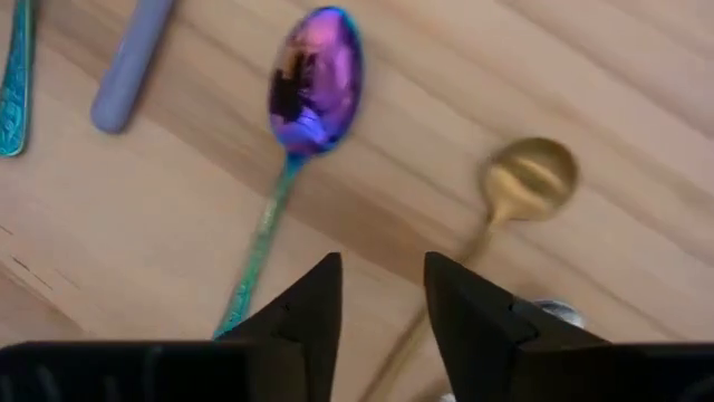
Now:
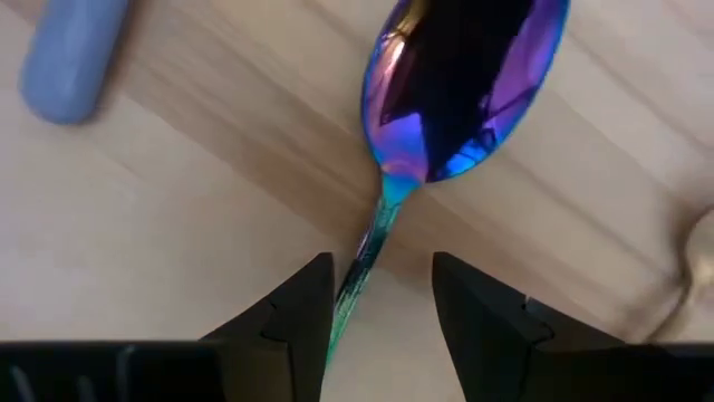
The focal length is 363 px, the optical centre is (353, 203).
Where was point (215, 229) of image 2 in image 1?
[191, 191]
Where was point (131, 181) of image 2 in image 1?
[145, 165]
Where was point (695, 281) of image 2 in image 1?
[497, 216]
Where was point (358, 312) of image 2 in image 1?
[277, 241]
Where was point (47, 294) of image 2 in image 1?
[94, 235]
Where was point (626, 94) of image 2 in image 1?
[432, 98]
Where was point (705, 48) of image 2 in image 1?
[475, 69]
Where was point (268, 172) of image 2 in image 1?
[221, 156]
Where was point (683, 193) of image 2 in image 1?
[480, 156]
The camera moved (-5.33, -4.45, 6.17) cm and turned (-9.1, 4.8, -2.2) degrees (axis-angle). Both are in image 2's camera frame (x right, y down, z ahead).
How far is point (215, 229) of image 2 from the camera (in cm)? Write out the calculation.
Same point in image 1: (191, 191)
Lens distortion: small
Corrected for the turn = (191, 191) rotated by (9.1, -4.8, 2.2) degrees = (151, 123)
Disparity in y = 123 − 229 = -106 px
Pixels from centre = 123 − 203 = -80 px
Depth = (focal length × move down − pixels from centre × move ahead) ÷ disparity = (363 × (-4.45) − (-80) × 6.17) ÷ (-106) = (-1615.35 − (-493.6)) ÷ (-106) = -1121.75 ÷ (-106) = 10.6 cm
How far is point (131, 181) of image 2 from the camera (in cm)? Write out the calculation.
Same point in image 1: (145, 165)
Lens distortion: small
Corrected for the turn = (145, 165) rotated by (9.1, -4.8, 2.2) degrees = (98, 92)
Disparity in y = 92 − 181 = -89 px
Pixels from centre = 92 − 203 = -111 px
Depth = (focal length × move down − pixels from centre × move ahead) ÷ disparity = (363 × (-4.45) − (-111) × 6.17) ÷ (-89) = (-1615.35 − (-684.87)) ÷ (-89) = -930.48 ÷ (-89) = 10.5 cm
